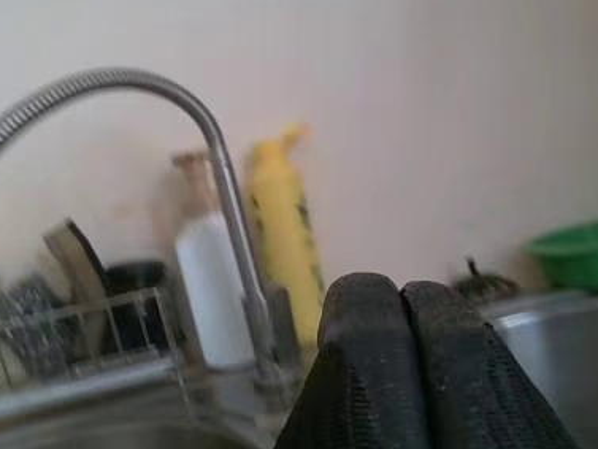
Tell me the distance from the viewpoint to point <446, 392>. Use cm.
~6.4 cm
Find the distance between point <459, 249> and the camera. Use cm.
~61.6 cm
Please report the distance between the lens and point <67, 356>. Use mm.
~519 mm
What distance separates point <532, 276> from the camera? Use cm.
~59.3 cm
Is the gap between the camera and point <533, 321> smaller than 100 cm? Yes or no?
Yes
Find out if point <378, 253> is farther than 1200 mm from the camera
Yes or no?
No
